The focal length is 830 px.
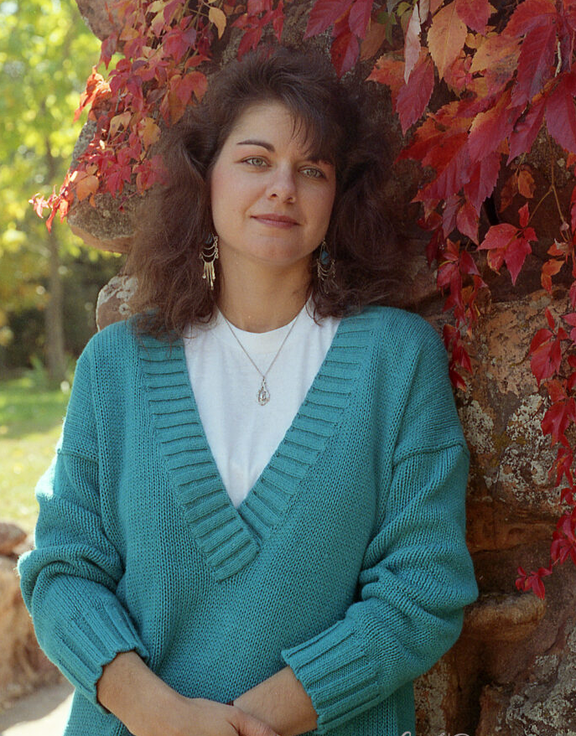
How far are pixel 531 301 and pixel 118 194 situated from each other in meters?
1.11

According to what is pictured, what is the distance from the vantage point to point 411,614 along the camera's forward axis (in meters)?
1.52

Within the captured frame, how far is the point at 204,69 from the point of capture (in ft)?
7.11

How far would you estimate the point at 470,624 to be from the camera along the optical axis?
6.12 feet

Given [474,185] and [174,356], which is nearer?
[474,185]

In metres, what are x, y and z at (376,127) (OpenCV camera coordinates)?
(0.20, -0.56, 1.94)

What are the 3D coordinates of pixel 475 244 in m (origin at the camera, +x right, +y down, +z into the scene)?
(0.41, -0.27, 1.80)

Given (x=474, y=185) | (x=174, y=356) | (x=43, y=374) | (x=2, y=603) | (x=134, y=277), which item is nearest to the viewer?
(x=474, y=185)

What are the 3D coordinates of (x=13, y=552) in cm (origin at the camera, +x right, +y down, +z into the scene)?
(-114, 77, 343)

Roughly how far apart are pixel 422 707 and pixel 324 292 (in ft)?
3.27

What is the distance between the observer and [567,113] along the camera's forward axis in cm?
127

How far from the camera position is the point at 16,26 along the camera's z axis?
10496 millimetres

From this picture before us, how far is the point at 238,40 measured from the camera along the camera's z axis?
7.00 feet

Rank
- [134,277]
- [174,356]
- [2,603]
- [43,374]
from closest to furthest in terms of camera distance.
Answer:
[174,356] < [134,277] < [2,603] < [43,374]

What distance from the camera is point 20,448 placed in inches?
287

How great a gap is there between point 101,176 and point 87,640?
1.16 meters

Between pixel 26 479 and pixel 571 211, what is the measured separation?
5.23m

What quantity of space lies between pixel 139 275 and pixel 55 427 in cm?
665

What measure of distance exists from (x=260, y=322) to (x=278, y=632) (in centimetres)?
67

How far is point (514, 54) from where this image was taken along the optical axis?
130 centimetres

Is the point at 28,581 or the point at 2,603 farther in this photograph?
the point at 2,603

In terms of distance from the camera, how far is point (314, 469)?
1.63 m

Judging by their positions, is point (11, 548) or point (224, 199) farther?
point (11, 548)
